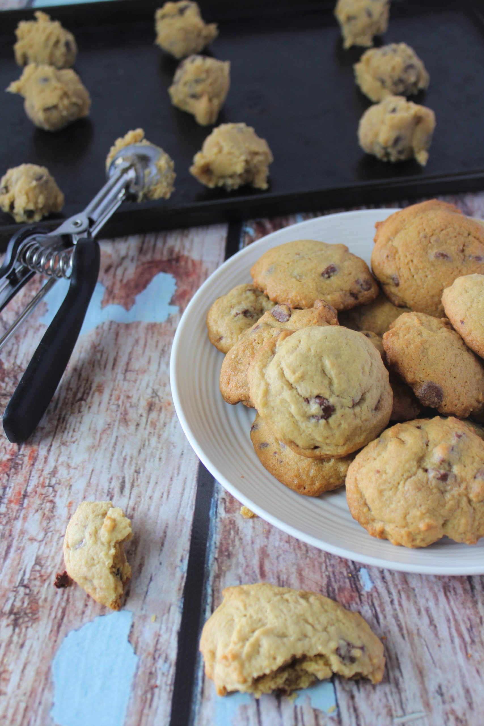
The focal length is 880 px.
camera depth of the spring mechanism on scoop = 37 cm
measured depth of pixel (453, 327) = 32 cm
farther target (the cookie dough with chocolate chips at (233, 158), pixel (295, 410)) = the cookie dough with chocolate chips at (233, 158)
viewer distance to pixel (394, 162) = 45 cm
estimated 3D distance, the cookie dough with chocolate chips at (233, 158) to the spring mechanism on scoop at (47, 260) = 11 cm
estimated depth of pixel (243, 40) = 54 cm
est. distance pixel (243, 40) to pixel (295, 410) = 33 cm
